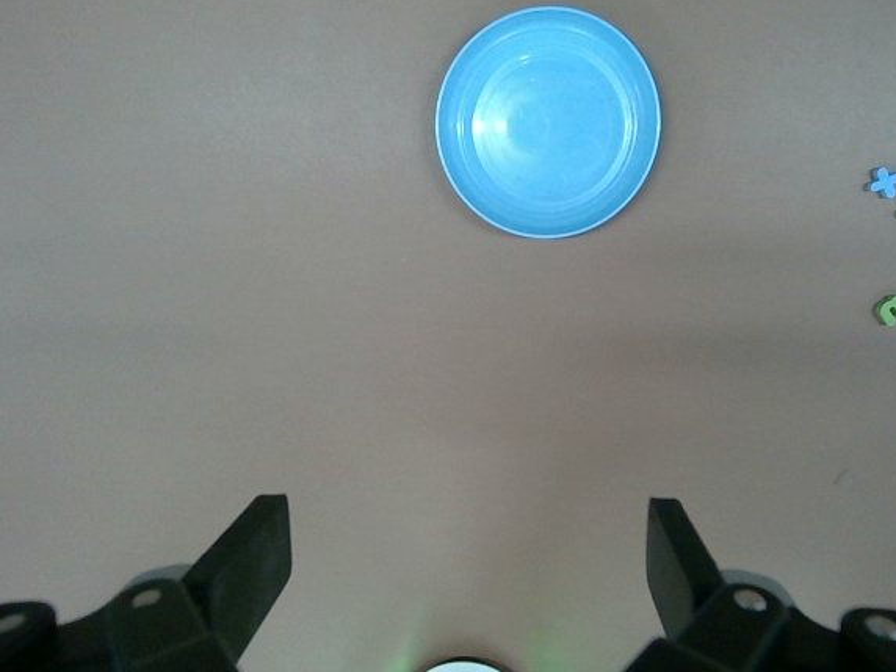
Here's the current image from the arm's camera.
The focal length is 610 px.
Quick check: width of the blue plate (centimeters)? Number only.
20.0
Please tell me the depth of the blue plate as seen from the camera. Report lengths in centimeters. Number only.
55.6
